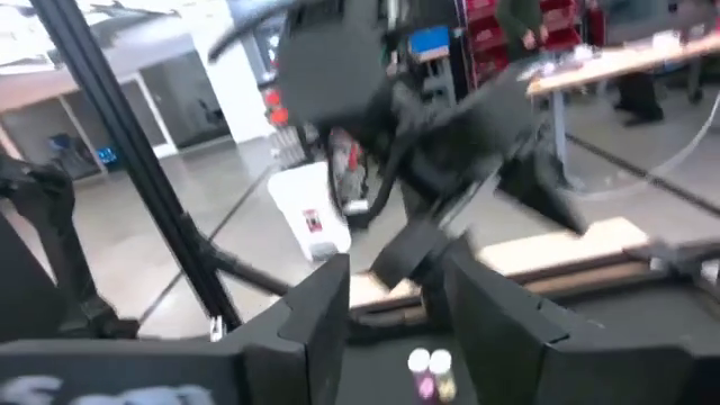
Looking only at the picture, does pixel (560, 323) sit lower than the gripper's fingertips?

yes

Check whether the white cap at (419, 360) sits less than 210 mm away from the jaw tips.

no

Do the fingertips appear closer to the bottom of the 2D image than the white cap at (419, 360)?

no

